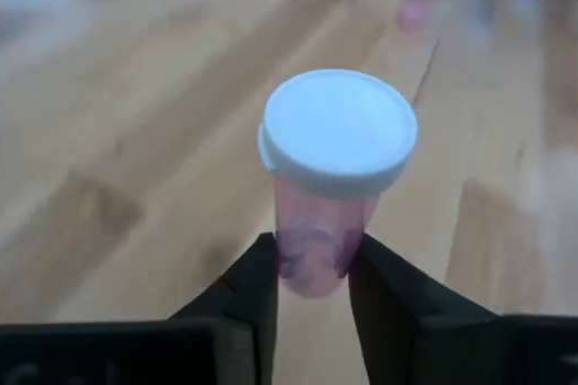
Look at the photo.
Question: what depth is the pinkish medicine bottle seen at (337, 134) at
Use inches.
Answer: I'd say 2.5 in.

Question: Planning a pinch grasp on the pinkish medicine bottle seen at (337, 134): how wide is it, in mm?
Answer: I'd estimate 27 mm.

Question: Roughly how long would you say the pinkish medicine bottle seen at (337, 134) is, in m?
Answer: 0.044 m or so.

